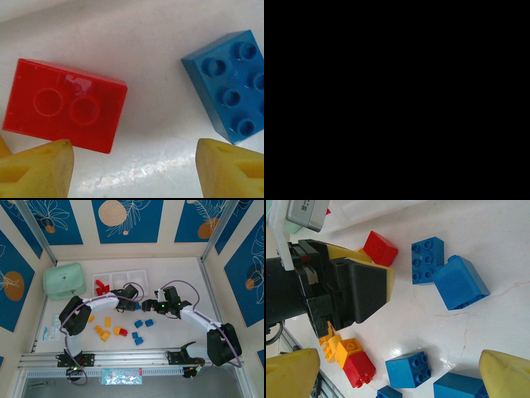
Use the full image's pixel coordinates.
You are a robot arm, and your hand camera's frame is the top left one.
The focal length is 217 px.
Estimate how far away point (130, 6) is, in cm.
11.3
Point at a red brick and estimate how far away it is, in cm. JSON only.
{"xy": [65, 103], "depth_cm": 9.3}
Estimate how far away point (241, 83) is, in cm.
10.1
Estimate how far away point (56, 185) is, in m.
0.076
